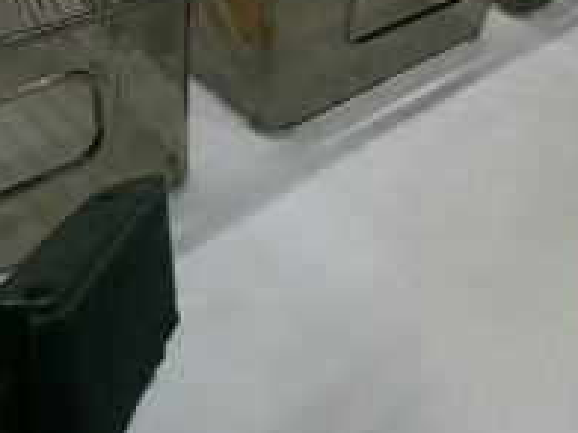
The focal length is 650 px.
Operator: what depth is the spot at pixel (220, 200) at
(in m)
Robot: 0.226 metres
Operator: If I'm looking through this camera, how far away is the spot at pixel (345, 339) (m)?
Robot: 0.192 metres
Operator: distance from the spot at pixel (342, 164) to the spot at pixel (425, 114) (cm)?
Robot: 5.3 centimetres
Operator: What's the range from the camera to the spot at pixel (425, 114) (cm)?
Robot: 27.4 centimetres
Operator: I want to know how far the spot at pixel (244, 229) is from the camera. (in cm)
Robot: 21.8 centimetres
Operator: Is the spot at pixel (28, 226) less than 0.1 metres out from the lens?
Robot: no
